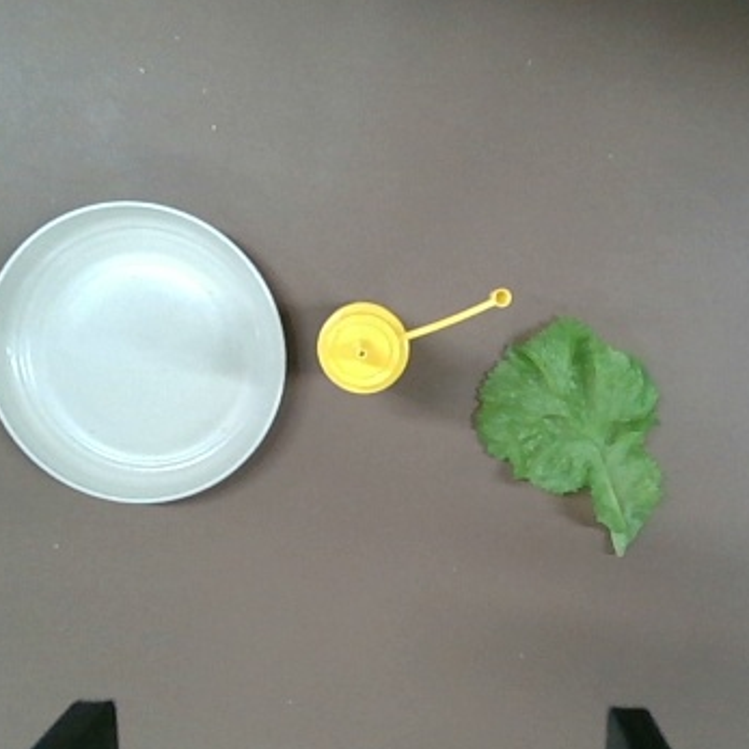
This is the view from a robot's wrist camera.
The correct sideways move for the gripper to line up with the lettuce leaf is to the right.
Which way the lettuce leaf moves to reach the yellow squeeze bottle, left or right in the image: left.
